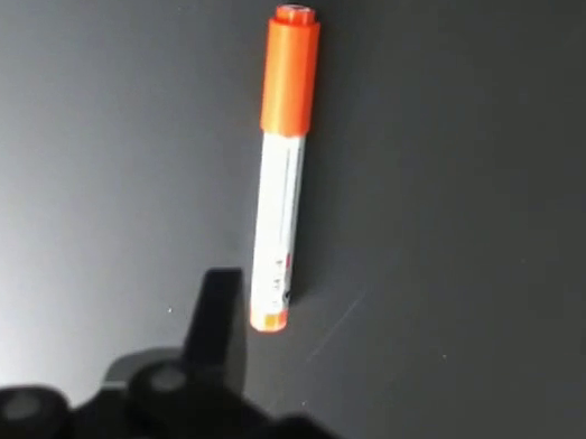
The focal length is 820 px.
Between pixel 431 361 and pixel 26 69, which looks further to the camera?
pixel 431 361

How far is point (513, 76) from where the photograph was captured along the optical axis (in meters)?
0.34

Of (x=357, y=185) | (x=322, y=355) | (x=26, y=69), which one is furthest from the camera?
(x=322, y=355)

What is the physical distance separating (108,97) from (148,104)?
16mm

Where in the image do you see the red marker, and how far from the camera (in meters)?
[282,165], 0.332 meters

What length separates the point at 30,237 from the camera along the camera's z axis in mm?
356

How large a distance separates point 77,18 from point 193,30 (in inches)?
1.74

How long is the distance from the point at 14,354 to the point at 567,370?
0.26m

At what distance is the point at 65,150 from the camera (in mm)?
340

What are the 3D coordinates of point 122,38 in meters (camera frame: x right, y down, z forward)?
(-0.066, -0.071, 0.322)

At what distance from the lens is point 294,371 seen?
0.39 meters

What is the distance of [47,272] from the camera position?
363 mm

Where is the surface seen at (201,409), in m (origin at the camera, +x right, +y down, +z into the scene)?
(-0.012, 0.025, 0.110)

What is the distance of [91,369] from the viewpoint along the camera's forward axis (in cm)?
38.5

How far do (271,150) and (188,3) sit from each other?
0.07 meters

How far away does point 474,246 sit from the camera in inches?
14.53

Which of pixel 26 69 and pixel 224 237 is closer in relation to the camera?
pixel 26 69

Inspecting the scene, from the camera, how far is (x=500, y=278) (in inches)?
14.82
